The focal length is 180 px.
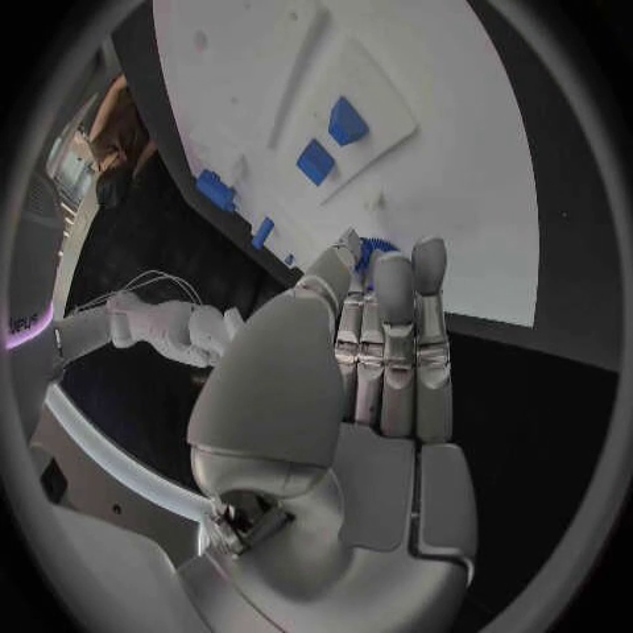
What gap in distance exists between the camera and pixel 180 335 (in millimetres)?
330

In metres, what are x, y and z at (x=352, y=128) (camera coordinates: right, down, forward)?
(0.017, -0.076, 0.070)

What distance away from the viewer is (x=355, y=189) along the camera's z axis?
0.409ft

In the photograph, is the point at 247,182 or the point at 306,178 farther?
the point at 247,182

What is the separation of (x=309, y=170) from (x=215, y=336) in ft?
1.05

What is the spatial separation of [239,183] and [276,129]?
134 millimetres

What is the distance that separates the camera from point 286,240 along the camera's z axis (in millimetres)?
259

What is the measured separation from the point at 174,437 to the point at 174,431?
4.5cm

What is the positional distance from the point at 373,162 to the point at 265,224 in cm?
16.4

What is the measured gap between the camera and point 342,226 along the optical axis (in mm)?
172

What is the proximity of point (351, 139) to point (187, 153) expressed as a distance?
29.9 cm

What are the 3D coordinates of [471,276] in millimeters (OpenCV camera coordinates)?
(127, -27, 114)

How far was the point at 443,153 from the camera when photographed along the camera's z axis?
66 millimetres

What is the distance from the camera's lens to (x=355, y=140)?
0.08 m

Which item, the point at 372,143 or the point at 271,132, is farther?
the point at 271,132

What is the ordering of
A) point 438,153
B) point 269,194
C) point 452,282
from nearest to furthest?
point 438,153 < point 452,282 < point 269,194

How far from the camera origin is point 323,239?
210mm

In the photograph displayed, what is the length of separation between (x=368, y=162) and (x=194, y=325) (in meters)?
0.38

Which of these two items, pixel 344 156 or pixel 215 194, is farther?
pixel 215 194

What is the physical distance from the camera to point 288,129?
4.14 inches

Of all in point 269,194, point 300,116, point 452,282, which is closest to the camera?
point 300,116

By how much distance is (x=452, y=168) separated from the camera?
0.07 m

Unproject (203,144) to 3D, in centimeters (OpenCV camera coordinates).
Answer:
(-13.6, -16.4, 14.8)
